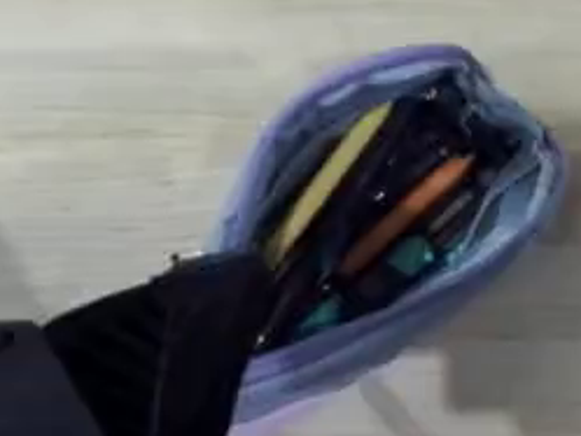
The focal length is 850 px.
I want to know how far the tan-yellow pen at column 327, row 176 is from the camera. From the lens, the tan-yellow pen at column 327, row 176 is about 0.384 m away.
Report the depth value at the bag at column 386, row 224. The bag at column 386, row 224 is at a depth of 0.389 m.
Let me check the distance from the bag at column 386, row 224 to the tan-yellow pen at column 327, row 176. A string stretched from the bag at column 386, row 224 to the tan-yellow pen at column 327, row 176 would measure 0.035 m.
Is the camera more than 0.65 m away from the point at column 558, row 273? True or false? False.
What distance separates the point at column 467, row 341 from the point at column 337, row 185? The point at column 467, row 341 and the point at column 337, row 185 sit about 0.101 m from each other.
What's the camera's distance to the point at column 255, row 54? The depth at the point at column 255, row 54 is 0.435 m.
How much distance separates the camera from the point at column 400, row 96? The estimated depth of the point at column 400, row 96 from the camera is 0.370 m.
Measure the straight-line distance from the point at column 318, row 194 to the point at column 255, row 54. Going straight from the point at column 318, row 194 to the point at column 255, row 54 covers 0.092 m.
